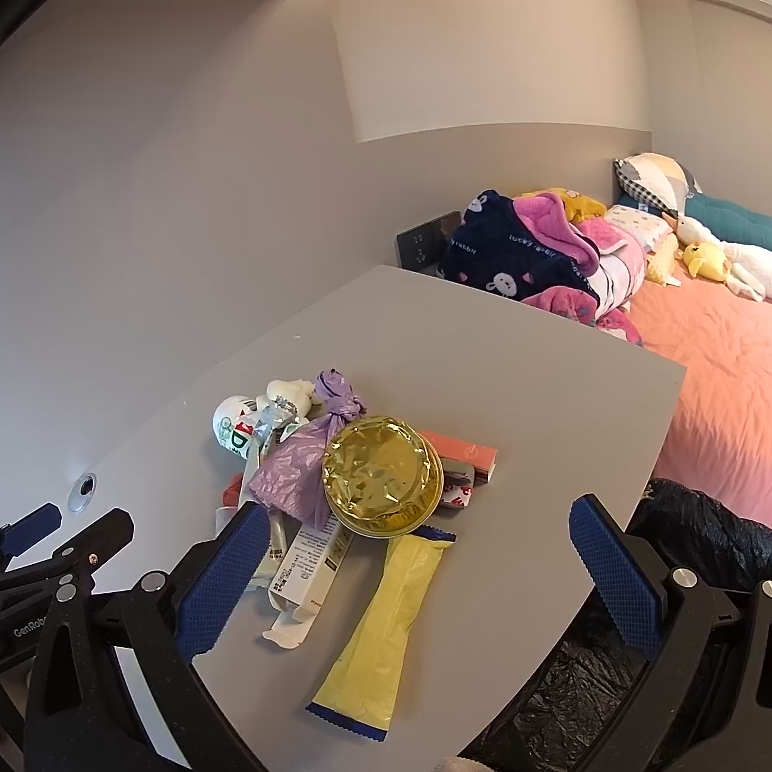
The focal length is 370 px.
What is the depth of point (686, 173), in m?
1.244
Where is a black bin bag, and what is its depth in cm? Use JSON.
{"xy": [697, 518], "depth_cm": 30.6}
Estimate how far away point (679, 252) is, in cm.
107.2
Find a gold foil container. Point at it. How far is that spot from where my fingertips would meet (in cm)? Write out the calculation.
Where the fingertips would meet: at (422, 500), depth ≈ 12.9 cm
Gold foil container: at (383, 478), depth ≈ 21.5 cm
Forward = object depth − fingertip depth = 21.5 − 12.9 = 8.6 cm
Right of the fingertips ≈ -2.2 cm
Down from the fingertips ≈ 1.0 cm
Distance = √(forward² + right² + down²) = √(8.6² + (-2.2)² + 1.0²) = 8.9 cm
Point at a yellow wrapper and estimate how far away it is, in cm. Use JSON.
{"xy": [357, 692], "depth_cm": 15.2}
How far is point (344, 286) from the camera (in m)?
0.553
